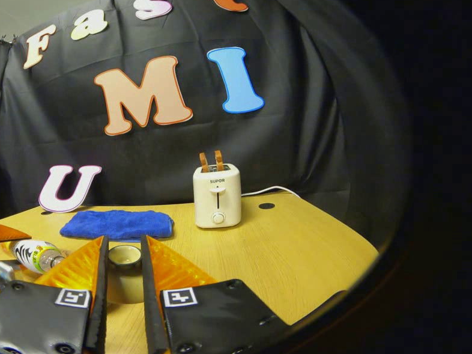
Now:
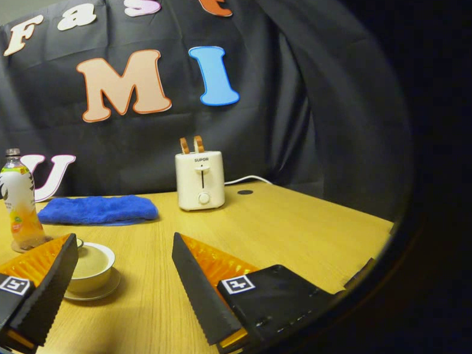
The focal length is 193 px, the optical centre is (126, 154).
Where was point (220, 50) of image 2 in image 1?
[240, 51]
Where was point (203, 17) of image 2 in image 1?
[217, 14]
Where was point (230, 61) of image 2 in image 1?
[253, 62]
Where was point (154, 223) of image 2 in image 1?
[166, 241]
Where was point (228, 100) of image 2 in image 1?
[252, 106]
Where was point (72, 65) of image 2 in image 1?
[90, 78]
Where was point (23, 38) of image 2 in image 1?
[40, 49]
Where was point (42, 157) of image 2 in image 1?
[70, 167]
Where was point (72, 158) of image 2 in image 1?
[99, 169]
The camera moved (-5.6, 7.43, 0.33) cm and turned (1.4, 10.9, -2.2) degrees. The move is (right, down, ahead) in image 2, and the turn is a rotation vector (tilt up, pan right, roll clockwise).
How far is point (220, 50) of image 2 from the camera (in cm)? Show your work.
Match in image 1: (240, 51)
Lens distortion: too large to triangulate
Depth ~ 68.0 cm
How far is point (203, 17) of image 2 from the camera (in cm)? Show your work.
Match in image 1: (217, 14)
Lens distortion: too large to triangulate
Depth ~ 70.3 cm
